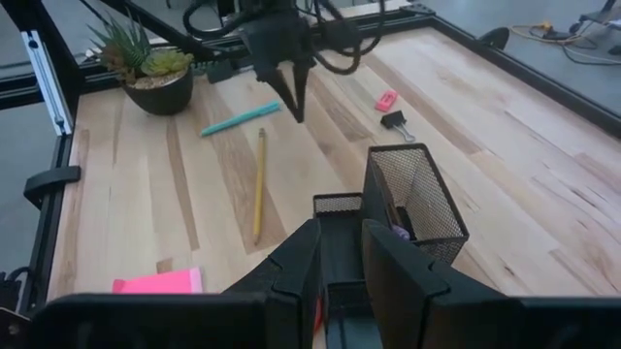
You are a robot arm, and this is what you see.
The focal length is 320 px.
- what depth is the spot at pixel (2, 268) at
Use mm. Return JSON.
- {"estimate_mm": 312}
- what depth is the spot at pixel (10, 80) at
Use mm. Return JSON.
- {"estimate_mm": 513}
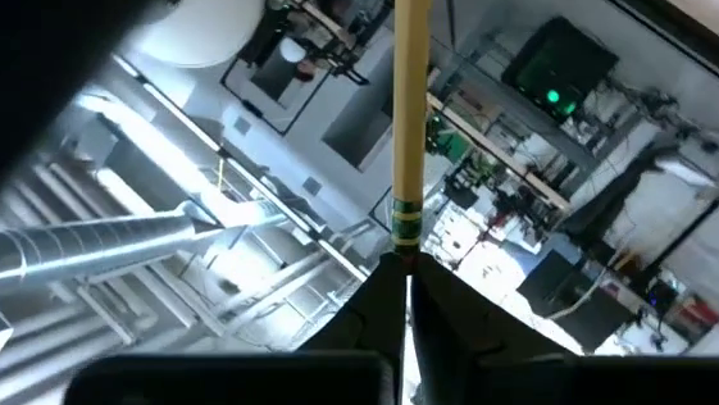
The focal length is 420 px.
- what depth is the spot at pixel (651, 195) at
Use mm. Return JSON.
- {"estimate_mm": 3086}
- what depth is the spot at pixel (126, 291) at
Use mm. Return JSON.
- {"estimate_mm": 2848}
